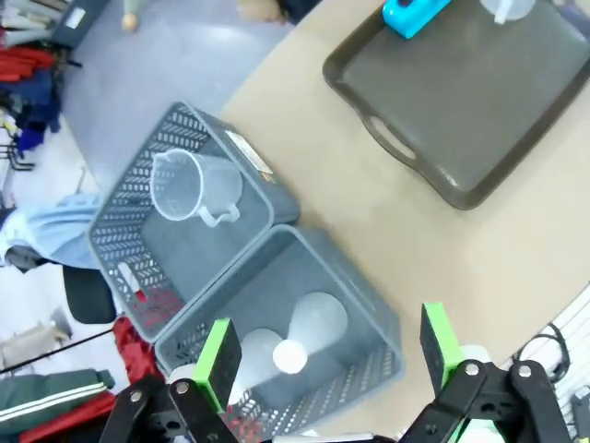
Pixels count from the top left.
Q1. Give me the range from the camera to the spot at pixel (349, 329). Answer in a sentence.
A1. The spot at pixel (349, 329) sits 48.2 cm from the camera.

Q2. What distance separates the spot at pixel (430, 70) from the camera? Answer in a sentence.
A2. Relative to the camera, the spot at pixel (430, 70) sits at a depth of 40.8 cm.

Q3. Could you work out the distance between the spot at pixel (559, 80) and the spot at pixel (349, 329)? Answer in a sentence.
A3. The estimated distance from the spot at pixel (349, 329) to the spot at pixel (559, 80) is 48.9 cm.

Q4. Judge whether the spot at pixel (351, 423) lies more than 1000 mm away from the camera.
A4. no

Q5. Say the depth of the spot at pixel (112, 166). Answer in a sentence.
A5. The depth of the spot at pixel (112, 166) is 186.7 cm.

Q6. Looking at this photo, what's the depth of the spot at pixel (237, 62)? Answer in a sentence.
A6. The range from the camera to the spot at pixel (237, 62) is 151.0 cm.

